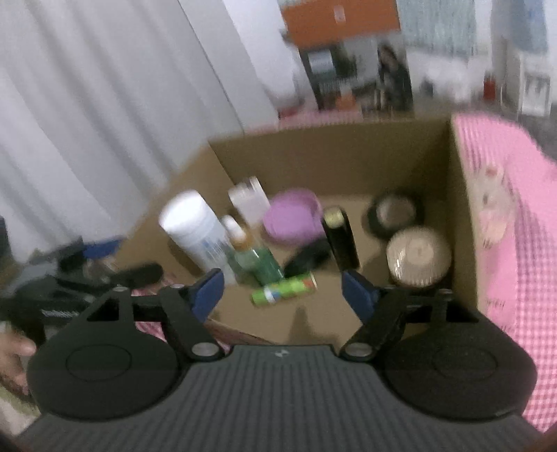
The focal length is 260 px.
Estimate the real-world distance between the small green tube seen at (284, 289) and the open cardboard box seen at (348, 163). Give it in inches. -> 6.3
camera to pixel (218, 174) distance pls
Give it in inches. -> 14.1
what is distance of the white charger seen at (248, 202) to the camera
Give it in inches. -> 13.6
Depth reading at the black cylinder seen at (341, 240)? Give it in inches. -> 8.6
Quick one: depth of the open cardboard box seen at (348, 163)? Give it in inches. -> 11.6
Tell me the distance between the camera and the green dropper bottle seen at (255, 254). Give it in inches. -> 9.7
Depth to the gold-topped jar seen at (420, 257), please. Give it in inches. -> 7.5
Which of the tape roll seen at (395, 212) and the purple lid seen at (292, 216) is the camera farther from? -> purple lid
